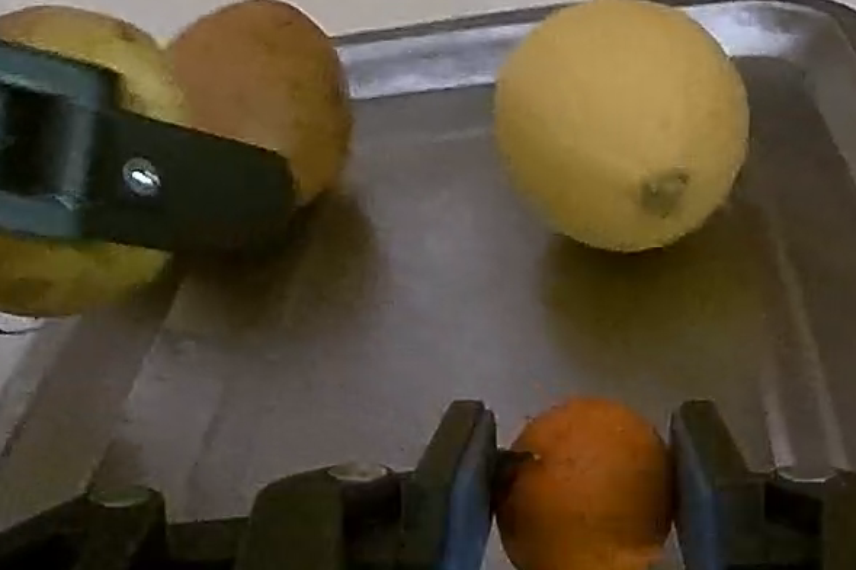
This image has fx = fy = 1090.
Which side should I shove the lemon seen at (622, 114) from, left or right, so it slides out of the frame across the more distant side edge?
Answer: right
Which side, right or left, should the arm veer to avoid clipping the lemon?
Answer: left
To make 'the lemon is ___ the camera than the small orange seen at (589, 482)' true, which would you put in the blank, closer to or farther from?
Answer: farther from
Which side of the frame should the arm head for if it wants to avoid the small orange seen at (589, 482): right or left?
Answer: left
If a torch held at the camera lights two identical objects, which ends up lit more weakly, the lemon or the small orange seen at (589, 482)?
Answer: the lemon
